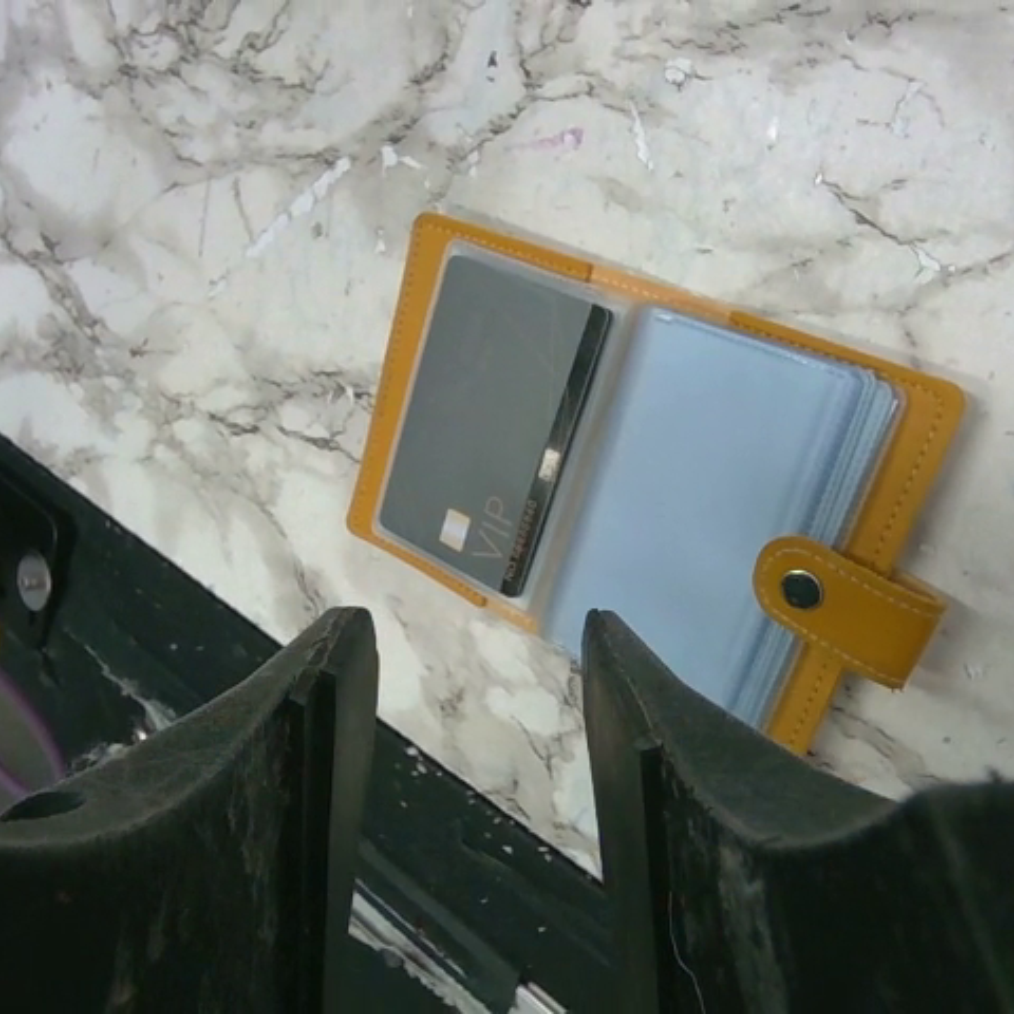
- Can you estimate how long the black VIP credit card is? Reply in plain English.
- Around 0.086 metres long.
